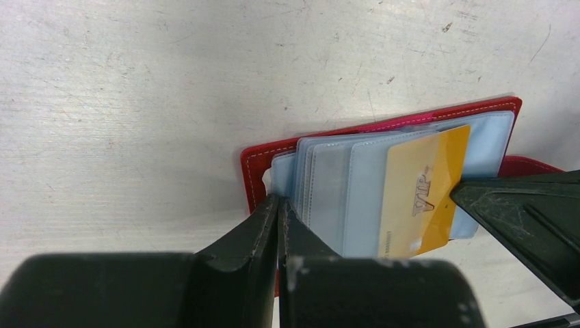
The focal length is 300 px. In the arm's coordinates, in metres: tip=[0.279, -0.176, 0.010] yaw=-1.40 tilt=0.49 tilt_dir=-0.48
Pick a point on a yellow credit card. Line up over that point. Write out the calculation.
Yellow credit card: pixel (420, 198)
Where the gripper would land: (275, 195)
Offset right in the image ≈ 0.083 m
Offset up in the image ≈ -0.010 m
Image right, in the arm's axes = (cos(yaw), sin(yaw)) = (cos(-1.40), sin(-1.40)) = (0.170, -0.985)
Image up, in the arm's axes = (-sin(yaw), cos(yaw)) = (0.985, 0.170)
Move = offset right × image right + offset up × image up = 0.083 × (0.170, -0.985) + (-0.010) × (0.985, 0.170) = (0.004, -0.083) m
New position = tip + move = (0.279, -0.176) + (0.004, -0.083) = (0.283, -0.259) m
Distance to move = √(0.004² + (-0.083)²) = 0.083 m
Lined up already (within 0.02 m)? 0.083 ≥ 0.02, so no
